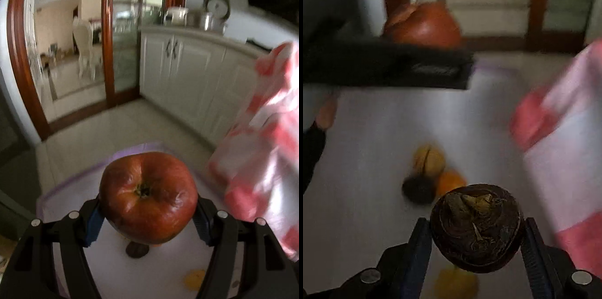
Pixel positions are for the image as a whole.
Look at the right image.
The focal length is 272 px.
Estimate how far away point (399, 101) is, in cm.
43.7
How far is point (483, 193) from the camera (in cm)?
12.1
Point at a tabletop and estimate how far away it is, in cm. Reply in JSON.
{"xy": [369, 219], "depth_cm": 32.5}
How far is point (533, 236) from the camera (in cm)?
10.5
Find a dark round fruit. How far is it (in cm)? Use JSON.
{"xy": [476, 234], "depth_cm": 11.0}
